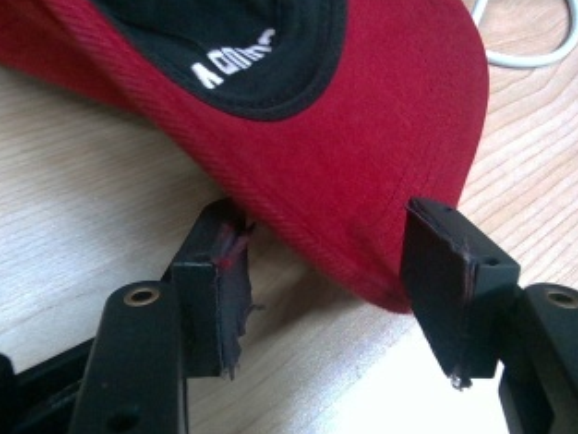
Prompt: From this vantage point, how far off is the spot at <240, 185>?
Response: 0.090 metres

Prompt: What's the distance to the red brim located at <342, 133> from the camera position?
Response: 0.161 metres

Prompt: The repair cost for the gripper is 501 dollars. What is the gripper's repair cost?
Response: The repair cost is 501 dollars.

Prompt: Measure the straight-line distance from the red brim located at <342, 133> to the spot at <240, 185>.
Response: 0.082 metres

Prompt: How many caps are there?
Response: One

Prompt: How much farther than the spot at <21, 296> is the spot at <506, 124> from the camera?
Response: 0.075 metres

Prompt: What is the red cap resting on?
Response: The red cap is on a light wood-grain surface.

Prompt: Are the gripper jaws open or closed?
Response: The gripper jaws are open.

